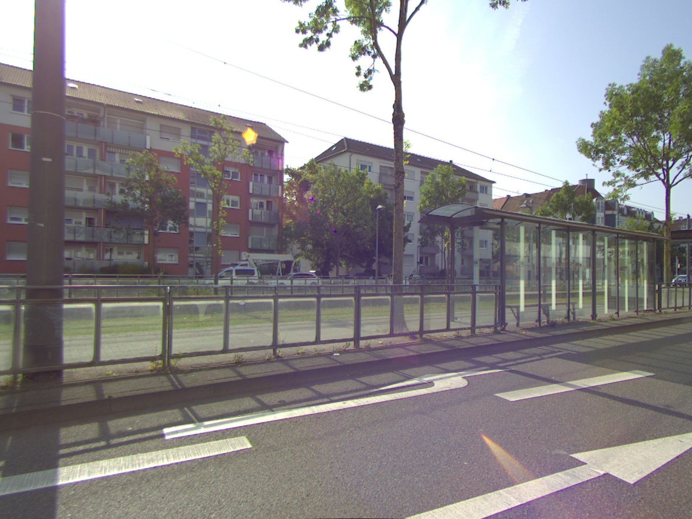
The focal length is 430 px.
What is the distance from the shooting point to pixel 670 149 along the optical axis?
45.0 feet

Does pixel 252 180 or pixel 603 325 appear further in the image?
pixel 252 180

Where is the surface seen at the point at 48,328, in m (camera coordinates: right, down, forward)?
(-3.14, 0.70, 4.61)

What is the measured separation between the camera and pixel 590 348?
24.6 feet

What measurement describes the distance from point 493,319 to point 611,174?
13919 millimetres

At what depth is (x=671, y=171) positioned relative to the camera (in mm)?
15604

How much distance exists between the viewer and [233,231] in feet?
138

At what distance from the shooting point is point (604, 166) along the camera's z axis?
55.1 feet

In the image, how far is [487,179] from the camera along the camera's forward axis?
64725 mm

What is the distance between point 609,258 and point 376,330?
11.7 m

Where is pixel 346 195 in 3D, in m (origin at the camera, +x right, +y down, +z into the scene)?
(0.03, -5.14, 35.79)

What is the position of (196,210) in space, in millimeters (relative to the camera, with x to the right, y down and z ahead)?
(-14898, -4708, 42940)

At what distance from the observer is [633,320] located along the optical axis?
11051mm

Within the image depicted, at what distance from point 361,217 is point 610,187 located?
19295 millimetres

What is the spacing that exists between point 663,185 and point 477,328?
12676 mm

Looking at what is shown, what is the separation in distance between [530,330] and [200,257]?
36.0 m

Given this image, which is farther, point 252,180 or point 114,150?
point 252,180

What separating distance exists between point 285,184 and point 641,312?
3763 cm

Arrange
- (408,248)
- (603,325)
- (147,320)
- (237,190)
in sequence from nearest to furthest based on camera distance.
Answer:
(603,325) < (147,320) < (237,190) < (408,248)

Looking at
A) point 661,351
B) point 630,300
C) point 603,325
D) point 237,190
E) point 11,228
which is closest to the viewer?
point 661,351

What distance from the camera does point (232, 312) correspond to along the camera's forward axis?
13.8 m

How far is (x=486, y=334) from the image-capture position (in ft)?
26.5

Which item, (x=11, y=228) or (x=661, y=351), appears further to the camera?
(x=11, y=228)
